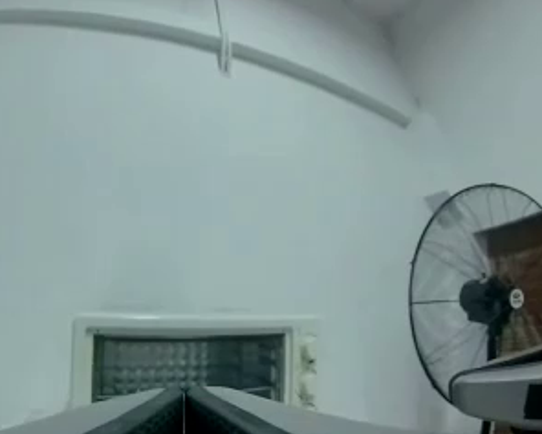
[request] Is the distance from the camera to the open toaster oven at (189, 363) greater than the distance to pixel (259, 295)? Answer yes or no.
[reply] no
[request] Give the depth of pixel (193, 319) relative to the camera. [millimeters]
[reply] Its depth is about 365 millimeters.
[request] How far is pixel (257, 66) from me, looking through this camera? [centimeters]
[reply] Pixel (257, 66) sits about 119.9 centimeters away.
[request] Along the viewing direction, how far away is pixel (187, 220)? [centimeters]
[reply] I'd say 78.9 centimeters.
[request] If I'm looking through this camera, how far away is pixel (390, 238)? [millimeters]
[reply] It's roughly 1288 millimeters from the lens.
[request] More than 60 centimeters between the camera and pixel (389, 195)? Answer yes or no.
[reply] yes
